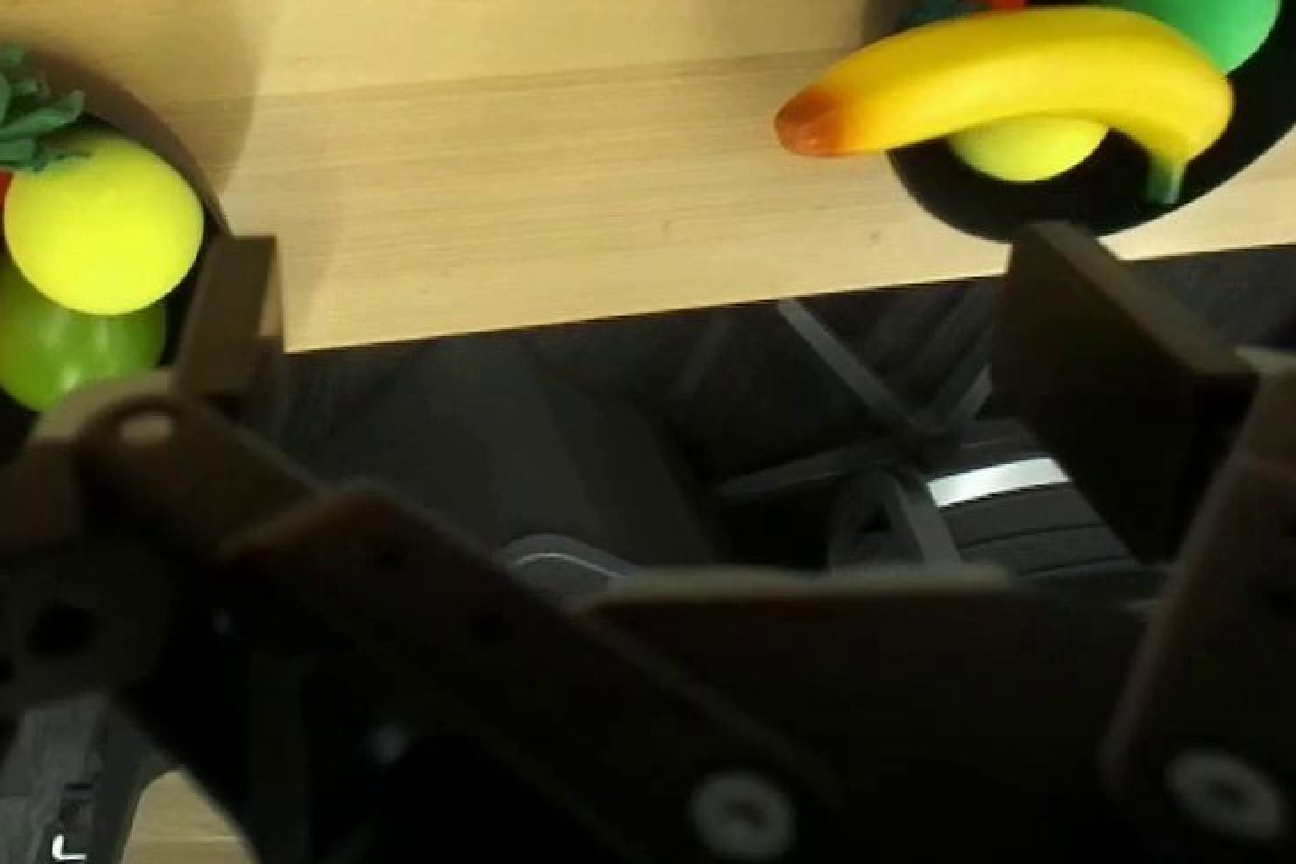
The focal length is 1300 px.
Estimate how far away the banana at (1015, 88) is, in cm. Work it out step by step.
Real size: about 13.5 cm
Edges: (833, 65), (1229, 117)
Size in pixels = sqrt((1229 - 833)^2 + (117 - 65)^2) = 399 px
Distance = focal length * real size / size in pixels = 1300 * 13.5 / 399 = 44.0 cm
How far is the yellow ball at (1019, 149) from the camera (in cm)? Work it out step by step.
Real size: about 4.9 cm
Edges: (950, 149), (1094, 149)
Size in pixels = 1094 - 950 = 144 px
Distance = focal length * real size / size in pixels = 1300 * 4.9 / 144 = 44.2 cm
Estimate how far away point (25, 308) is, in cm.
44.4
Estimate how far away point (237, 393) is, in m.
0.116
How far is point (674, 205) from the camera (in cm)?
48.8
